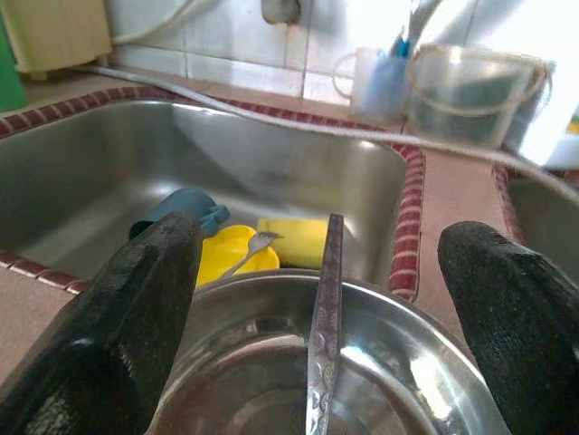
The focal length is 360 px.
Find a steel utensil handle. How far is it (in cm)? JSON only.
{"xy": [326, 316], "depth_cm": 15.2}
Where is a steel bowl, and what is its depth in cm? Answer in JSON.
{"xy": [407, 380], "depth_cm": 15.2}
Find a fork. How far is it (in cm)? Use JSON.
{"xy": [261, 240], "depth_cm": 39.1}
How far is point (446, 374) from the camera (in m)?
0.142
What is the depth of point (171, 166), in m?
0.531
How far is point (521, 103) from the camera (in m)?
0.355
